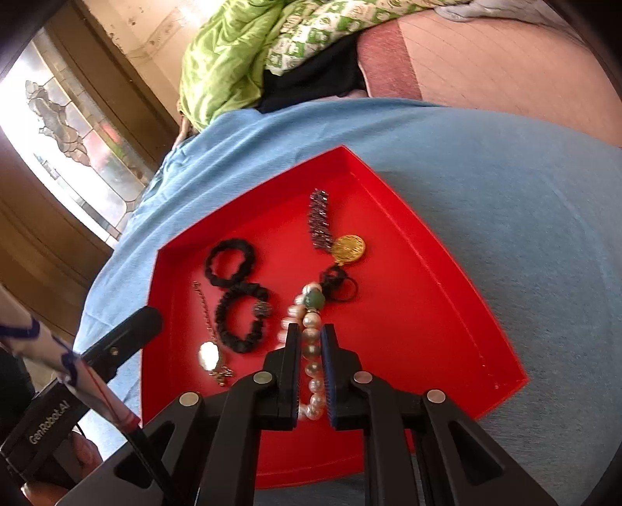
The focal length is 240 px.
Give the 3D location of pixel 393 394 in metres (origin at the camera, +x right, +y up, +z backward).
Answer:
(0.029, -0.042, -0.068)

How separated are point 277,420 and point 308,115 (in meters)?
0.405

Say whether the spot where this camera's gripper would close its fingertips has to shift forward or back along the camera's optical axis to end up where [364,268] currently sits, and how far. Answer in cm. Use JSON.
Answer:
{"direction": "forward", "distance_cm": 3.6}

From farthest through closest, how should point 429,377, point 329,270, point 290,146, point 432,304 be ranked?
1. point 290,146
2. point 329,270
3. point 432,304
4. point 429,377

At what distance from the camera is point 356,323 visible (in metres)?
0.146

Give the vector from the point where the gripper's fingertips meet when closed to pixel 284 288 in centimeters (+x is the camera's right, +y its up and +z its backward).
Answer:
(-1.8, 2.1, -5.3)

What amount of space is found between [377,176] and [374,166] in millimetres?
78

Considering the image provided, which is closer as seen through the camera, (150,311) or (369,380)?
(369,380)

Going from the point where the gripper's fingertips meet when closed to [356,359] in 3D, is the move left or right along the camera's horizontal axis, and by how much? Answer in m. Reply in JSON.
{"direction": "right", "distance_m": 0.019}

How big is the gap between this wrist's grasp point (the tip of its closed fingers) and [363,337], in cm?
3.5

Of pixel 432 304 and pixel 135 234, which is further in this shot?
pixel 135 234

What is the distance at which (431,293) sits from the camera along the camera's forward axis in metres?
0.136

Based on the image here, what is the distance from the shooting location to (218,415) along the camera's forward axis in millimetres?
62

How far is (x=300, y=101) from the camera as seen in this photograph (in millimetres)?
402

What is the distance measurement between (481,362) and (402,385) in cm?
4.9

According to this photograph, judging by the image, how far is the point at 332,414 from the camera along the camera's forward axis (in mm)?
67

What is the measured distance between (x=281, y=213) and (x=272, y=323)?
115 mm

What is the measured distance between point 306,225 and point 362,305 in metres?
0.093

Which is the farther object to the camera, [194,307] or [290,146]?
[290,146]

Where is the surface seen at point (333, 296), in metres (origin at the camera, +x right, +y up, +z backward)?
(0.018, -0.019, -0.161)

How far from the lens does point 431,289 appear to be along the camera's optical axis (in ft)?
0.450

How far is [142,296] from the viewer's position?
0.262 meters

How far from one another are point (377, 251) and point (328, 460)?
14.4 cm

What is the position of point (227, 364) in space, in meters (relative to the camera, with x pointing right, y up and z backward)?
(-0.060, -0.072, -0.162)

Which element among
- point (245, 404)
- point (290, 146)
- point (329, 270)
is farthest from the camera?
point (290, 146)

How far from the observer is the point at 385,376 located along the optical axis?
0.121 m

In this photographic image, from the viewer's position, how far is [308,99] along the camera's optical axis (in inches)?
15.71
